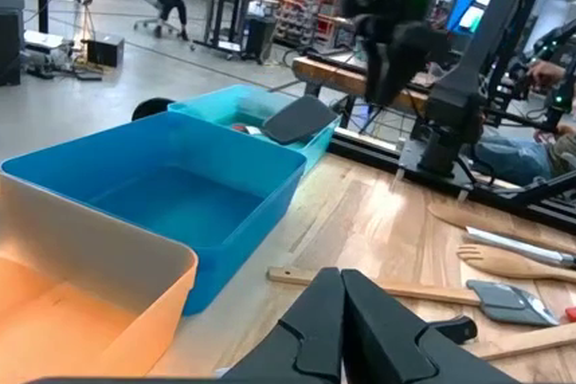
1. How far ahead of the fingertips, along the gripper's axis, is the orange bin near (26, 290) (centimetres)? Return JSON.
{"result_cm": 17.5}
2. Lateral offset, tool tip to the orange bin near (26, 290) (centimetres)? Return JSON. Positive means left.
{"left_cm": 20.6}
